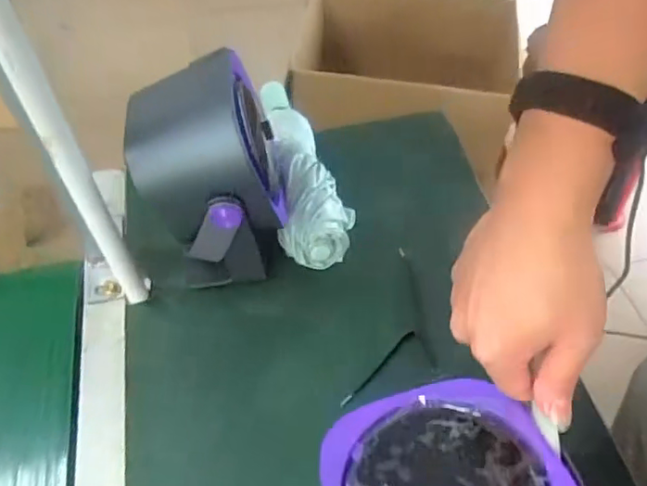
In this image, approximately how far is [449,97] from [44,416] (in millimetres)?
1048

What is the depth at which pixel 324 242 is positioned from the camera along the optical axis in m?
0.546

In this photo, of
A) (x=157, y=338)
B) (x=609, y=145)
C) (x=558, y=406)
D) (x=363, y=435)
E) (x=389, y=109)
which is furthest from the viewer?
(x=389, y=109)

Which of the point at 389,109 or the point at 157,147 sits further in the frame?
the point at 389,109

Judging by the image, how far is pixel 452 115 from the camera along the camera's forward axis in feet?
4.335

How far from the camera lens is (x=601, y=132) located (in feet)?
0.982

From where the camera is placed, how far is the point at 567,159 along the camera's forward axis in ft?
0.986

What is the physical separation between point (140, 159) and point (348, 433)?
0.271 metres

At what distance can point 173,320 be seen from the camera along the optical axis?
536mm

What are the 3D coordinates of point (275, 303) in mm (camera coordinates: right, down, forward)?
(-47, 60, 553)

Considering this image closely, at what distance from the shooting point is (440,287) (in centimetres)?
57.5

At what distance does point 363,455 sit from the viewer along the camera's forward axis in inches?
14.12

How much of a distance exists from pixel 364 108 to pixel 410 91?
0.120 meters

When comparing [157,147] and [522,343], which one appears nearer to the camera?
[522,343]

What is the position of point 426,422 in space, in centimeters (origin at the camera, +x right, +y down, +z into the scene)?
(6.8, 11.8, 37.0)

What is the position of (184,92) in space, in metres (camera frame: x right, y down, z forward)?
(-0.116, -0.126, 0.472)

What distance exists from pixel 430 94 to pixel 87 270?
3.107 feet

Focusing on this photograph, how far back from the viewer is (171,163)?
463 mm

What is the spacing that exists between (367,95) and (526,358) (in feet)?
3.594

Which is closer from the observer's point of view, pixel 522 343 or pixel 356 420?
pixel 522 343

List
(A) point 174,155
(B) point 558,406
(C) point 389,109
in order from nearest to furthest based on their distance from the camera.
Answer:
(B) point 558,406, (A) point 174,155, (C) point 389,109

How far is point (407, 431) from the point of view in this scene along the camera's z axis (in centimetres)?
36.7

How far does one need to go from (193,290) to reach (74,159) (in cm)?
19.7
